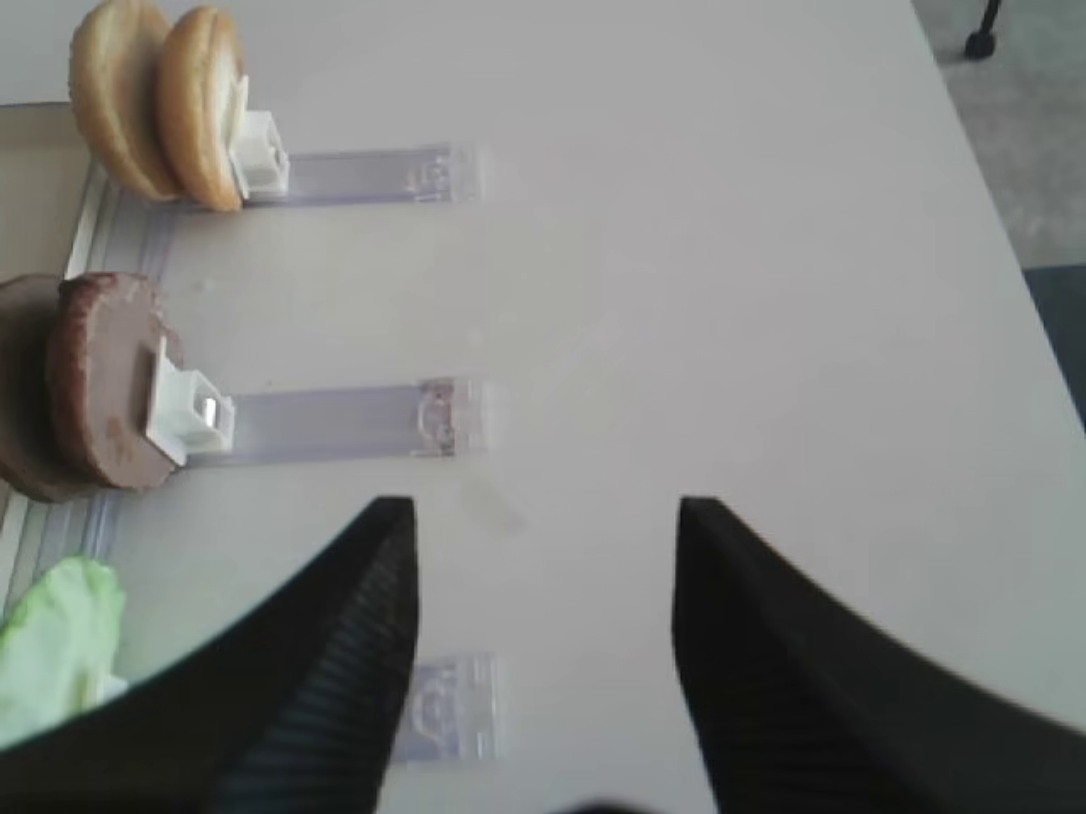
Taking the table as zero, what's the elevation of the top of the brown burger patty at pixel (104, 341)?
about 9.7 centimeters
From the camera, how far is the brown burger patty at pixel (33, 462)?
about 31.3 centimeters
